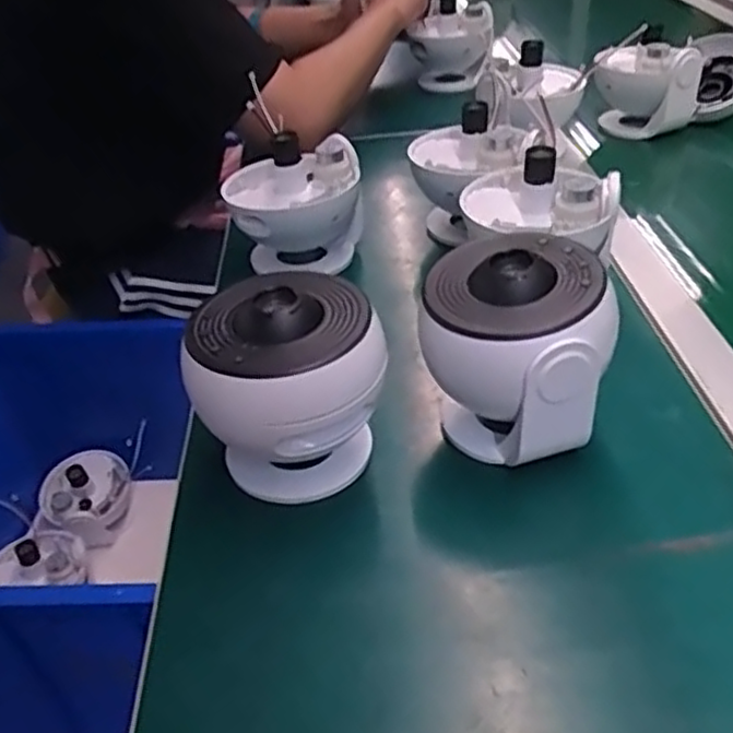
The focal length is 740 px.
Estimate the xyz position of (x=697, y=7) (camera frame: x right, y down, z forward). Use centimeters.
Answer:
(94.7, -102.7, 214.4)

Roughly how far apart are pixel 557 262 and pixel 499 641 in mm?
214

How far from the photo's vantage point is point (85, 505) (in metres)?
0.986

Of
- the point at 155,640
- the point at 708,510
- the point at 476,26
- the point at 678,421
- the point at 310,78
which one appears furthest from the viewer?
the point at 476,26

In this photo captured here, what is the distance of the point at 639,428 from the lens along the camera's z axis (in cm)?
47.8

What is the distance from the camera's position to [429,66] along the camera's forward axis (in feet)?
3.395

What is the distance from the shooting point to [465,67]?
1027mm

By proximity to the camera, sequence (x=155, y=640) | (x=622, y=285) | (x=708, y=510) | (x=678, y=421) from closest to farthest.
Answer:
(x=155, y=640) → (x=708, y=510) → (x=678, y=421) → (x=622, y=285)

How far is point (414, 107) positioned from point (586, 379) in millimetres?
744

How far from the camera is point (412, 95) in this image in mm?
1064

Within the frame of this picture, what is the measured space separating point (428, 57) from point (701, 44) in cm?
34.1

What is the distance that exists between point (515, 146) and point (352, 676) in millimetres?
452

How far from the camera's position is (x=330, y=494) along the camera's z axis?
0.453 m

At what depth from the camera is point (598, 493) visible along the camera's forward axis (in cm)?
44.0

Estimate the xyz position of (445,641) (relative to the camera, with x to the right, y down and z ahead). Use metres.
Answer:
(0.039, 0.137, 0.367)

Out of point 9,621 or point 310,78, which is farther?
point 310,78

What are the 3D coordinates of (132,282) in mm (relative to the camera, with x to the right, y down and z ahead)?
(-315, -113, 1013)

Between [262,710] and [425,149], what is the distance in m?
0.502

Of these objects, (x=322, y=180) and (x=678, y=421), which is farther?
(x=322, y=180)

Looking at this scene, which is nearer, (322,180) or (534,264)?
(534,264)

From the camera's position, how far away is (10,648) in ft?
2.046

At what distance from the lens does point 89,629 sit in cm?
61.1

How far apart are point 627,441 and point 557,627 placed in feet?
0.490
